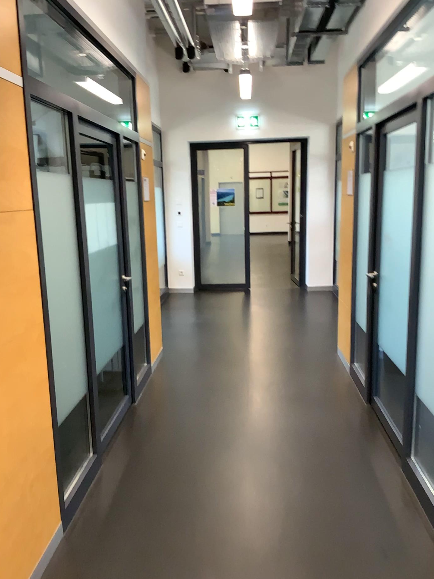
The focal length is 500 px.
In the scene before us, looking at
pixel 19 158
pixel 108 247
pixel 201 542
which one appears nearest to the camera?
pixel 19 158

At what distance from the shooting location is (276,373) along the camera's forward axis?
4.50 metres

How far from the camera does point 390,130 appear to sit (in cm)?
300

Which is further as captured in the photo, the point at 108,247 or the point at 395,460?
the point at 108,247

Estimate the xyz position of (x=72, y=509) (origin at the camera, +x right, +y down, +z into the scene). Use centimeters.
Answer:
(-74, 113, 259)

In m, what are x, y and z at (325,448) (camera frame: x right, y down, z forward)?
(0.69, 1.01, 3.19)

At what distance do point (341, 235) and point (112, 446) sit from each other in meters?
2.73

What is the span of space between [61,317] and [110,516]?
1.05 m

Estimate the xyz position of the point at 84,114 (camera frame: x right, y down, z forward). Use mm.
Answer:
(-777, -1029, 2902)

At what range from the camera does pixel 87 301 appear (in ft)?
9.34

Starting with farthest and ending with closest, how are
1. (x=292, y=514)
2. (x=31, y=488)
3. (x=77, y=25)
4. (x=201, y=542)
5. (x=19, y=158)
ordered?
1. (x=77, y=25)
2. (x=292, y=514)
3. (x=201, y=542)
4. (x=31, y=488)
5. (x=19, y=158)

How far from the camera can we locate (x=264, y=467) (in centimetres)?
299

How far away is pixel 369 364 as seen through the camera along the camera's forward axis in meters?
3.75

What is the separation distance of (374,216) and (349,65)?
1.48m

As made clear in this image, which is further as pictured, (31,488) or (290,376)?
(290,376)

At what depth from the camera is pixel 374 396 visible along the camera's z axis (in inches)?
146

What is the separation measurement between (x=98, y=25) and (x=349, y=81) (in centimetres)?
212

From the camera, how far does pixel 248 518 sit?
2.53 metres

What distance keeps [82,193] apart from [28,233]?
48.7 inches

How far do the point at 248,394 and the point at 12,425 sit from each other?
239 centimetres

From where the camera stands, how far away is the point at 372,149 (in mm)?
3482

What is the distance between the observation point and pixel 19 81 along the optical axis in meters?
1.94

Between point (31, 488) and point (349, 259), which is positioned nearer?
point (31, 488)
